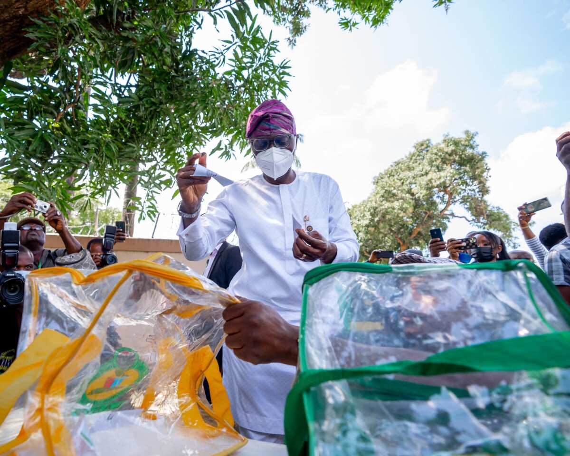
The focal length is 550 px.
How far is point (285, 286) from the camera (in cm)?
178.8
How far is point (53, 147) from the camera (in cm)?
257.3
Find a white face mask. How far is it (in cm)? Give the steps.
Position in the image: (274, 161)
Edges: (257, 164), (294, 159)
Size in pixels = √((294 − 257)² + (164 − 159)²) = 37 px
True size ≈ 13.3 cm
Depth = focal length × true size ÷ size in pixels = 550 × 13.3 ÷ 37 = 197.7 cm
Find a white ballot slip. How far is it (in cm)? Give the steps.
Position in the image: (211, 174)
Edges: (194, 165), (232, 183)
Size in pixels = √((232 − 194)² + (183 − 165)²) = 42 px
True size ≈ 13.9 cm
Depth = focal length × true size ÷ size in pixels = 550 × 13.9 ÷ 42 = 182.0 cm
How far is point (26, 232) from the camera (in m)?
2.866
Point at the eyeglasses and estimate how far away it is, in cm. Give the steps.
Position in the image: (274, 141)
Edges: (251, 145), (294, 136)
Size in pixels = √((294 − 251)² + (145 − 136)²) = 44 px
True size ≈ 15.8 cm
Depth = focal length × true size ÷ size in pixels = 550 × 15.8 ÷ 44 = 197.5 cm
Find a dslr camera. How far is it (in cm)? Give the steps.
Position in the image: (109, 247)
Edges: (107, 265), (110, 224)
Size in pixels = √((110 − 107)² + (265 − 224)²) = 41 px
True size ≈ 21.6 cm
Depth = focal length × true size ÷ size in pixels = 550 × 21.6 ÷ 41 = 289.8 cm
